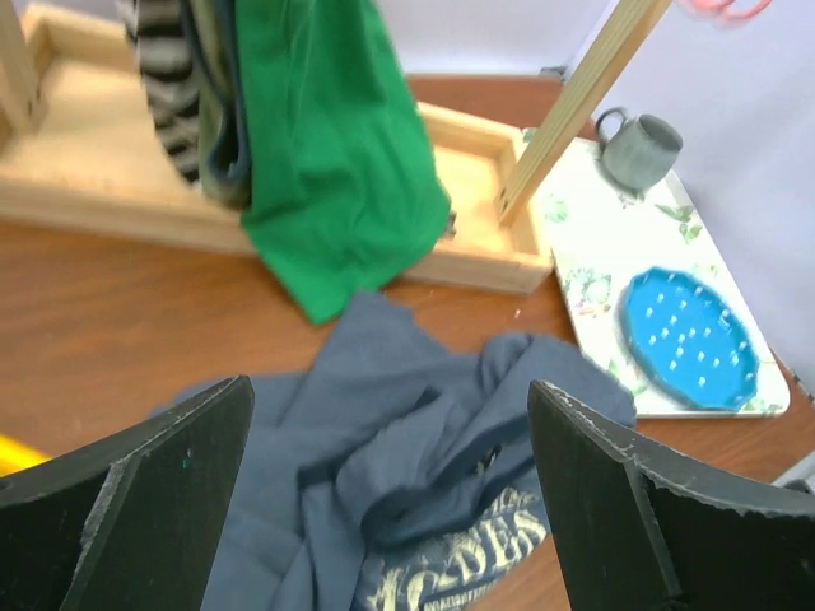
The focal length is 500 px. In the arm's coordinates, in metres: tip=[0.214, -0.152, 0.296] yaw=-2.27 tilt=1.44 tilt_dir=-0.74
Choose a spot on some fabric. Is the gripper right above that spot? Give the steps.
Fabric: at (159, 45)
Where the gripper would land: (293, 532)
Gap right in the image ≈ -0.150 m
Gap up in the image ≈ 0.290 m
Image right, in the arm's axes = (cos(yaw), sin(yaw)) = (cos(-2.27), sin(-2.27)) = (-0.644, -0.765)
Image up, in the arm's axes = (-sin(yaw), cos(yaw)) = (0.765, -0.644)
Move = gap right × image right + gap up × image up = -0.150 × (-0.644, -0.765) + 0.290 × (0.765, -0.644) = (0.318, -0.072) m
Target = tip + move = (0.214, -0.152) + (0.318, -0.072) = (0.532, -0.224) m
Distance to move = √(0.318² + (-0.072)²) = 0.326 m
Lined up (within 0.02 m)? 0.326 ≥ 0.02, so no
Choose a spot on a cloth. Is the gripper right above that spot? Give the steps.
Cloth: at (383, 448)
Where the gripper would land: (293, 532)
Gap right in the image ≈ 0.050 m
Gap up in the image ≈ 0.050 m
Image right, in the arm's axes = (cos(yaw), sin(yaw)) = (cos(-2.27), sin(-2.27)) = (-0.644, -0.765)
Image up, in the arm's axes = (-sin(yaw), cos(yaw)) = (0.765, -0.644)
Move = gap right × image right + gap up × image up = 0.050 × (-0.644, -0.765) + 0.050 × (0.765, -0.644) = (0.006, -0.070) m
Target = tip + move = (0.214, -0.152) + (0.006, -0.070) = (0.220, -0.222) m
Distance to move = √(0.006² + (-0.070)²) = 0.070 m
Lined up (within 0.02 m)? 0.070 ≥ 0.02, so no
